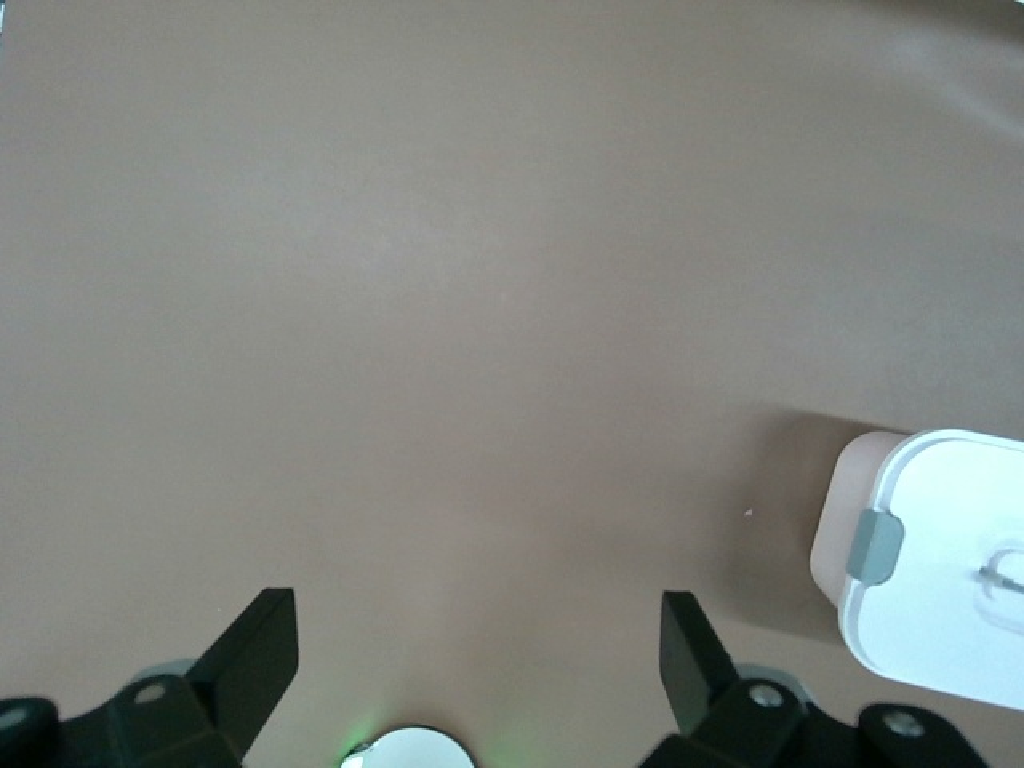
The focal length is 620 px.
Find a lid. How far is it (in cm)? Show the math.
Location: (933, 592)
Opposite edges: (931, 432), (931, 687)
Span in the image = 687 − 432 = 255 px
Actual span ≈ 23.6 cm
Distance = focal length × actual span / span in the image = 620 × 23.6 / 255 = 57.4 cm
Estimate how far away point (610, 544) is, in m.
0.72
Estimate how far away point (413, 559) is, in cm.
73.3
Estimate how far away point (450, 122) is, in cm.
68.3
